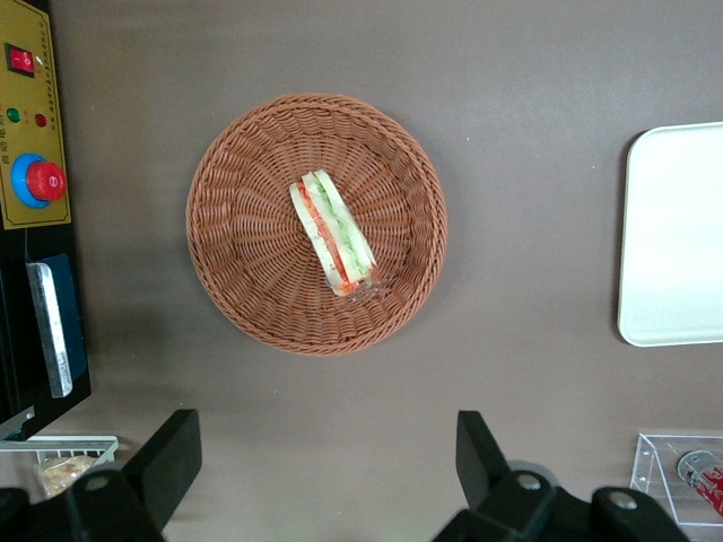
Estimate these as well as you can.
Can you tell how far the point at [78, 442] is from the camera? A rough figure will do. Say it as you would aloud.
Twenty-four inches
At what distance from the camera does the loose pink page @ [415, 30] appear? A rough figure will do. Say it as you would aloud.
Loose pink page not found
